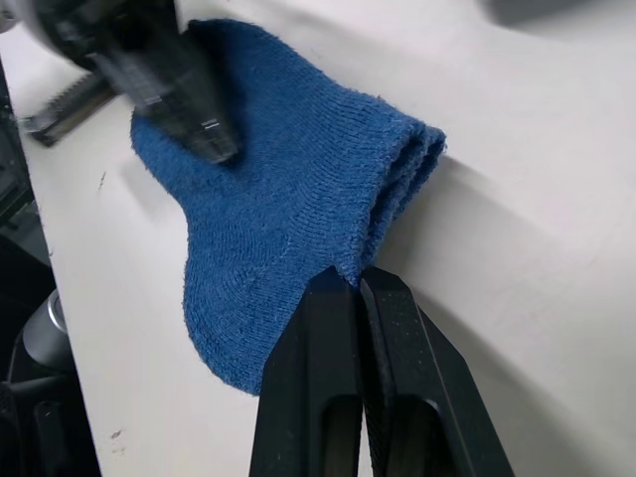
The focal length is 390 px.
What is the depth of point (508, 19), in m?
0.141
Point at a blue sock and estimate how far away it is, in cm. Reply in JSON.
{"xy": [332, 163], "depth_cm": 11.3}
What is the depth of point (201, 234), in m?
0.146
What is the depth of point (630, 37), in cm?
12.0
